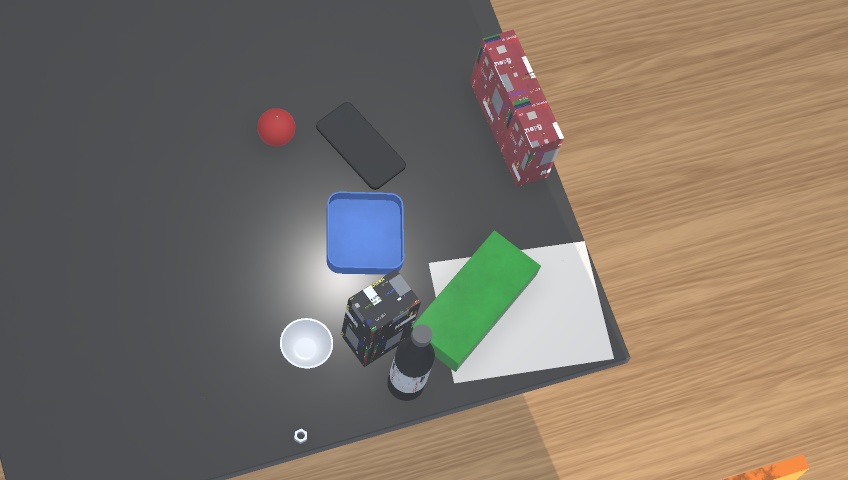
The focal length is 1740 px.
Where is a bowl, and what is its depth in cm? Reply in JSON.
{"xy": [306, 343], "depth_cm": 280.1}
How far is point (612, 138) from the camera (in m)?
3.754
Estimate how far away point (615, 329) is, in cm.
287.8
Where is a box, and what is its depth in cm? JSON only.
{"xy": [515, 108], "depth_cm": 284.7}
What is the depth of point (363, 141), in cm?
295.1
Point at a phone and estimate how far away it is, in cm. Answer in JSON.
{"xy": [361, 145], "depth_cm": 294.7}
